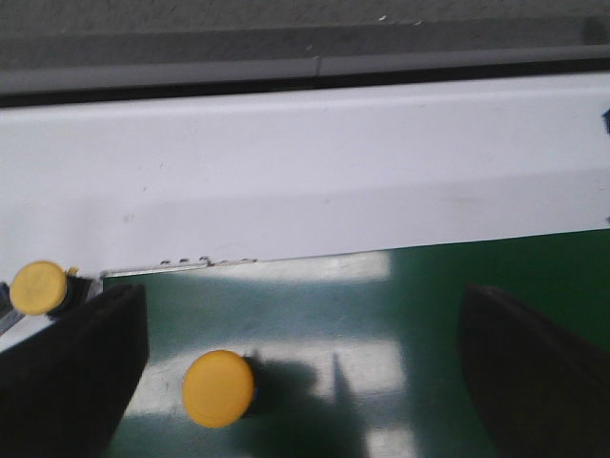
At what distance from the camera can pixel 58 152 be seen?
438mm

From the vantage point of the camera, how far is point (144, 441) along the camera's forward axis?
0.991 ft

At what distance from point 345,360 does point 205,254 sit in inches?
6.12

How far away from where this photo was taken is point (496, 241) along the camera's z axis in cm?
34.4

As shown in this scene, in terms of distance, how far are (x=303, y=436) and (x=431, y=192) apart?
235 mm

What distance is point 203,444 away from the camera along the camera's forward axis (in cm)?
30.2

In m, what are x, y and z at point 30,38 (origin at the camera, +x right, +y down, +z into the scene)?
(-0.214, -0.131, 0.366)

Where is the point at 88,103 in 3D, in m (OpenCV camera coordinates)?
(-0.211, -0.101, 0.456)

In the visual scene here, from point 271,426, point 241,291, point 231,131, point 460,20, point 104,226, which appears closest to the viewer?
point 271,426

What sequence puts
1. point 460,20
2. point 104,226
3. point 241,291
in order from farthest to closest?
point 104,226, point 460,20, point 241,291

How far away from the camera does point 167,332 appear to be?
323mm

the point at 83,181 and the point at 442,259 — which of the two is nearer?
the point at 442,259

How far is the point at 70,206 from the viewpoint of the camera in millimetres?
419

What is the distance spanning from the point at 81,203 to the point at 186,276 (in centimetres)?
15.4

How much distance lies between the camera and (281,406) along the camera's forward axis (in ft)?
1.019

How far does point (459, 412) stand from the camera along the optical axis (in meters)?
0.311

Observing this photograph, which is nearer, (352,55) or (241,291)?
(241,291)

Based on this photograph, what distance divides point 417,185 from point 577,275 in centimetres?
14.7

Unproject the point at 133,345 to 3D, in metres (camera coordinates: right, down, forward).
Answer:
(-0.034, 0.027, 0.092)

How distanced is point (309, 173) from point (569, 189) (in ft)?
0.779

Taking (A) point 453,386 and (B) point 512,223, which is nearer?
(A) point 453,386

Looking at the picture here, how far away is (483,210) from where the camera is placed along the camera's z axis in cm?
42.1

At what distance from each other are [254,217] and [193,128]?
11.0cm
